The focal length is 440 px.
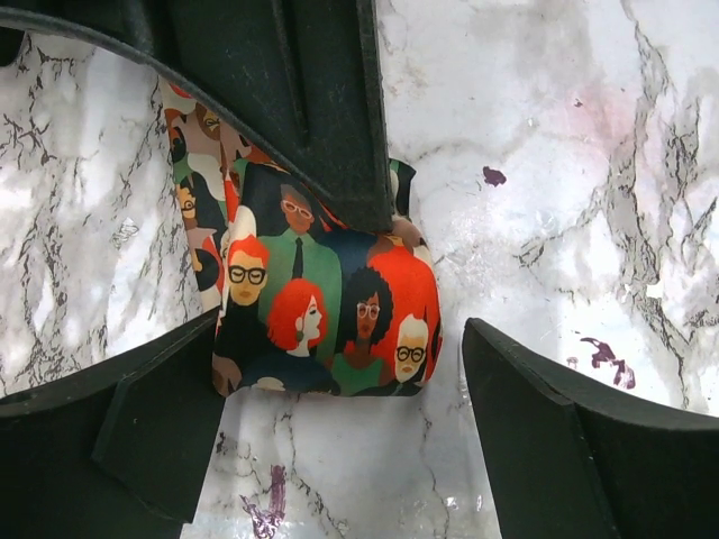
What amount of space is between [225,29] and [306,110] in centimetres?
2.9

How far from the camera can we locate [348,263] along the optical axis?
121 mm

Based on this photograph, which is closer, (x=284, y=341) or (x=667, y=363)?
(x=284, y=341)

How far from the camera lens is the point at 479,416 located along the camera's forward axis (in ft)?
0.416

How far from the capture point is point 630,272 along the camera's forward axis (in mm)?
170

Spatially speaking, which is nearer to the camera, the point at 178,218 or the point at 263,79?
the point at 263,79

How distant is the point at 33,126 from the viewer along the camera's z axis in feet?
0.545

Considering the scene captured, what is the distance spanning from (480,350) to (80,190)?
0.154 metres

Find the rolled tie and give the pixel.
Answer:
[327, 304]

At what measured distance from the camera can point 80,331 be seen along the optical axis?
155mm

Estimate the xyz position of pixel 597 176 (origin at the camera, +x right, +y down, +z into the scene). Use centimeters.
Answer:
(9.4, -3.9, 17.6)

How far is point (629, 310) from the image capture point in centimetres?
16.7

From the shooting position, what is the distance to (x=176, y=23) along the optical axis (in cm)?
11.6

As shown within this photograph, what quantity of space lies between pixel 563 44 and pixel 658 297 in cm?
11.2

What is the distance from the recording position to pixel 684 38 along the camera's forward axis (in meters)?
0.188

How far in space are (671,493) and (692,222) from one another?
0.163m

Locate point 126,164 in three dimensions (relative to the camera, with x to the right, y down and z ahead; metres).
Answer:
(-0.090, -0.042, 0.166)

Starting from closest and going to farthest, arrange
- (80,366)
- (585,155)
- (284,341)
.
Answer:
(284,341) → (80,366) → (585,155)
